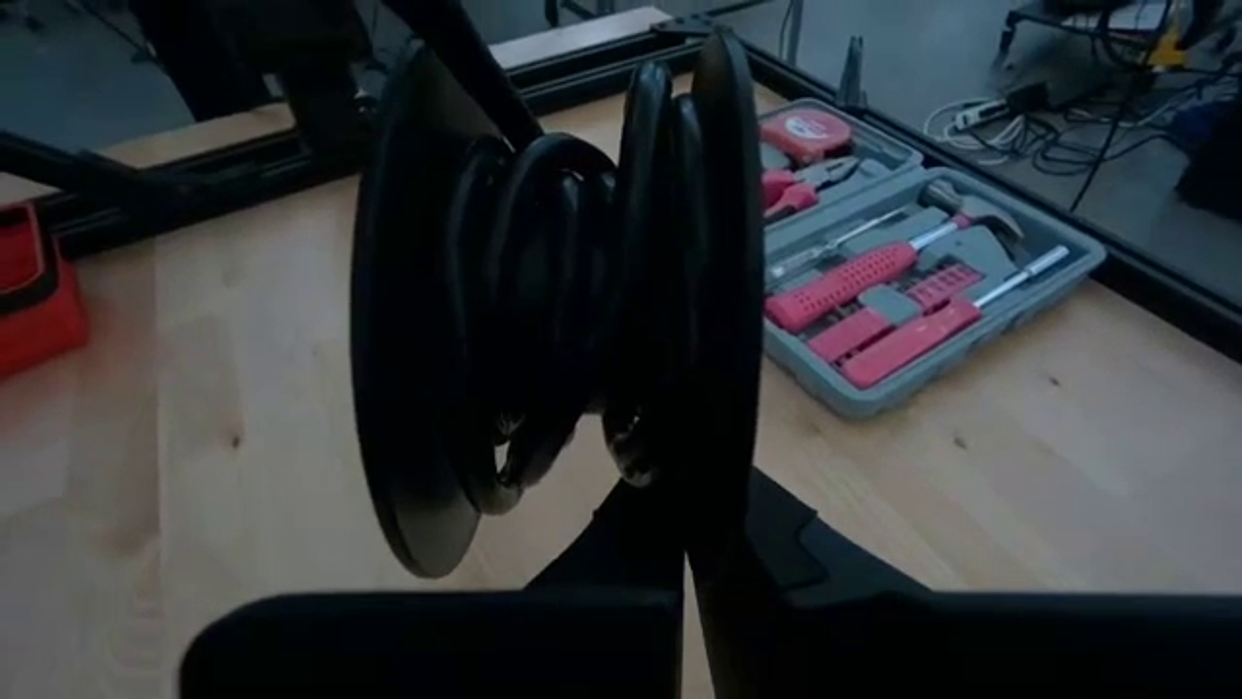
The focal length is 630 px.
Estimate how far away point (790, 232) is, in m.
0.39
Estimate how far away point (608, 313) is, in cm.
8.5
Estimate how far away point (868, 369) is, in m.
0.31
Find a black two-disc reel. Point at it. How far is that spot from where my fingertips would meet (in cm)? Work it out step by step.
Where the fingertips would meet: at (688, 459), depth ~ 10.9 cm
Black two-disc reel: at (557, 290), depth ~ 8.8 cm
Forward = object depth - fingertip depth = 8.8 - 10.9 = -2.1 cm
Right of the fingertips ~ -2.0 cm
Down from the fingertips ~ -2.7 cm
Distance = sqrt(forward**2 + right**2 + down**2) = sqrt((-2.1)**2 + (-2.0)**2 + (-2.7)**2) = 4.0 cm
